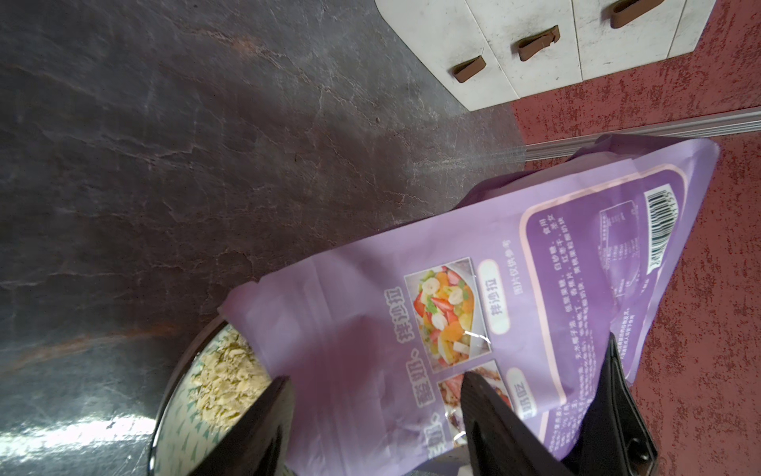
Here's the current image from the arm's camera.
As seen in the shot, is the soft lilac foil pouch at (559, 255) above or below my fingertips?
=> Above.
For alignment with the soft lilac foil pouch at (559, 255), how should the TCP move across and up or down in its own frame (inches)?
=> 3.4 in right; 0.9 in up.
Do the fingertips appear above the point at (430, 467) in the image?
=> Yes.
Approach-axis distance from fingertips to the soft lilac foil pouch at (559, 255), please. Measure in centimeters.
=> 4.8 cm.
